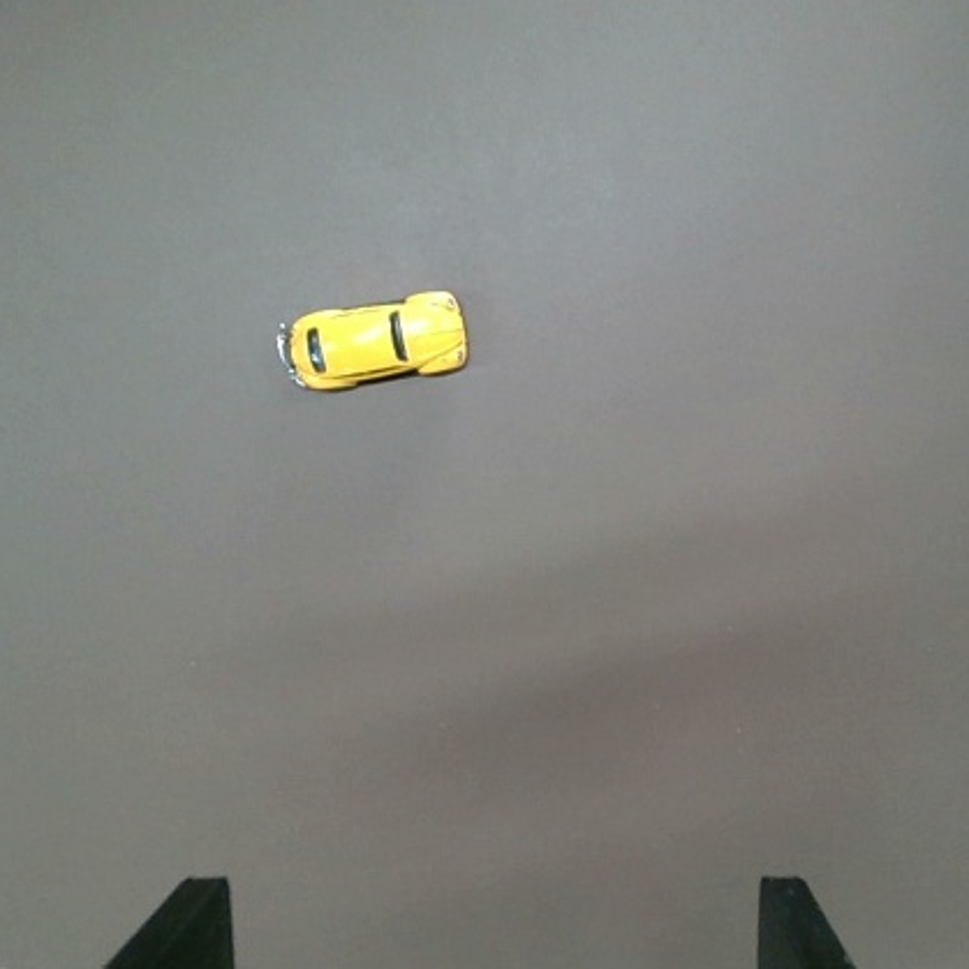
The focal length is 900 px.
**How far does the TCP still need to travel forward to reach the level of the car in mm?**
392

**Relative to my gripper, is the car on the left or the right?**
left

